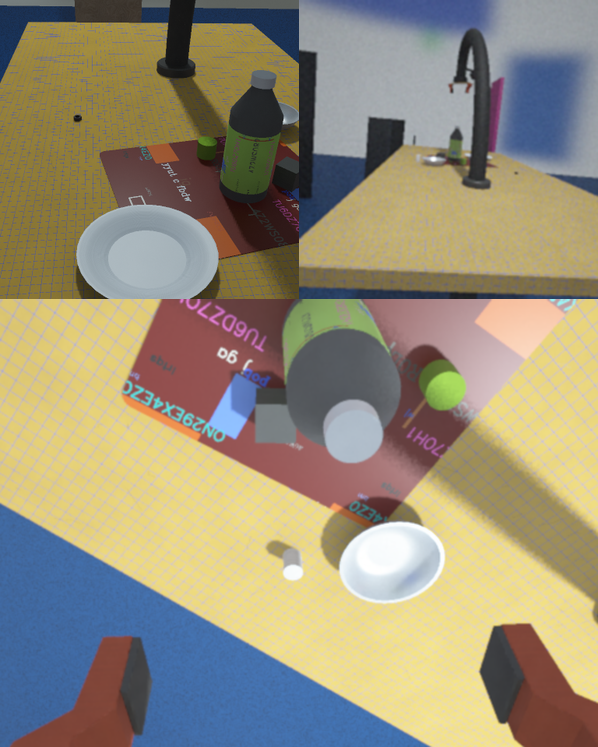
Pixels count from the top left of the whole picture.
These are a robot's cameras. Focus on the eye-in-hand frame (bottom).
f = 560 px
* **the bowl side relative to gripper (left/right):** right
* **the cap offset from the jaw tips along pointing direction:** 0.32 meters
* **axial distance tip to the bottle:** 0.20 meters
